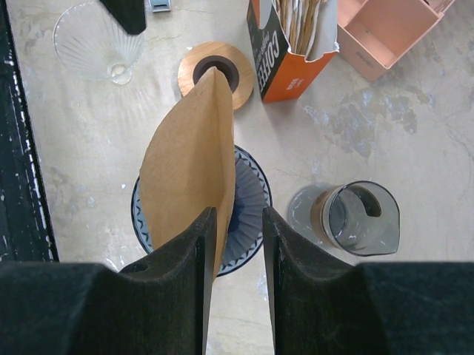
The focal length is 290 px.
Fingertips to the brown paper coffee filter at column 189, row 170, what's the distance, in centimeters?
3.3 centimeters

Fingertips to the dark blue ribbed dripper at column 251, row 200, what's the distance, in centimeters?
5.3 centimeters

